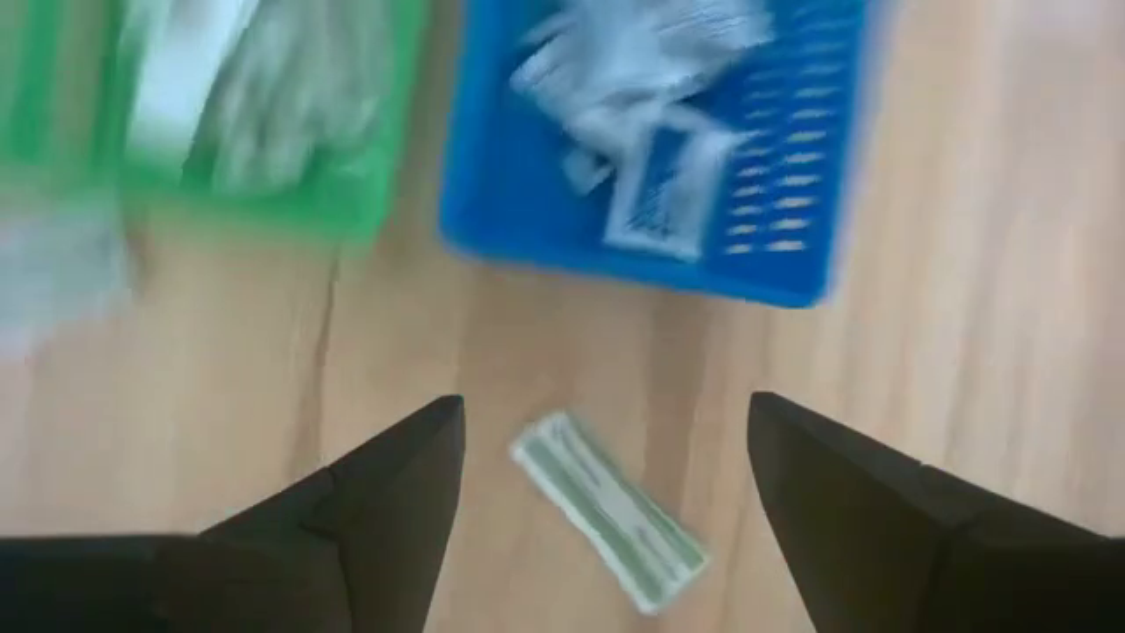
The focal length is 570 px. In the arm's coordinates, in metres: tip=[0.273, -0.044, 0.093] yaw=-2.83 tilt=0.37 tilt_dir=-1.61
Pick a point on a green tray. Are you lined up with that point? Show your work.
Green tray: pixel (67, 64)
Going straight down, the gripper lands at: (551, 365)
Offset right in the picture ≈ -0.154 m
Offset up in the picture ≈ 0.097 m
Picture right, in the arm's axes = (cos(yaw), sin(yaw)) = (cos(-2.83), sin(-2.83)) = (-0.952, -0.307)
Picture up, in the arm's axes = (-sin(yaw), cos(yaw)) = (0.307, -0.952)
Move = offset right * picture right + offset up * picture up = -0.154 * (-0.952, -0.307) + 0.097 * (0.307, -0.952) = (0.176, -0.045) m
Target = tip + move = (0.273, -0.044) + (0.176, -0.045) = (0.449, -0.089) m
Length of the move = sqrt(0.176^2 + (-0.045)^2) = 0.182 m
Lined up (within 0.02 m)? 0.182 >= 0.02, so no
